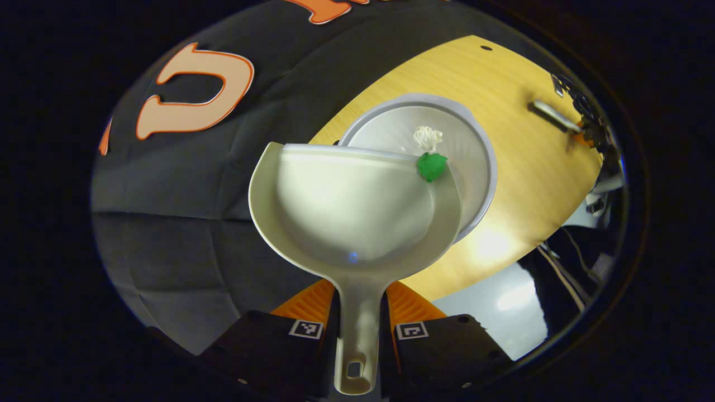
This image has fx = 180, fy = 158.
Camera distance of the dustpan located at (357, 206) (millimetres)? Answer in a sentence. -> In this image, the depth of the dustpan located at (357, 206) is roughly 170 mm.
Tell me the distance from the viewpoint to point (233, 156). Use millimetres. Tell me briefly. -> Along the camera's viewing axis, point (233, 156) is 330 mm out.
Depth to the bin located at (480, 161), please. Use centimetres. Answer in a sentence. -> From the viewpoint of this photo, the bin located at (480, 161) is 18.5 cm away.
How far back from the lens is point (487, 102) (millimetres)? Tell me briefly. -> The camera sees point (487, 102) at a depth of 264 mm.
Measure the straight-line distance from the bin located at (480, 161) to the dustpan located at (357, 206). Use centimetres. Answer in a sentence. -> Between the bin located at (480, 161) and the dustpan located at (357, 206), the distance is 17.3 cm.
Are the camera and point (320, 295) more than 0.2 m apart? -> no
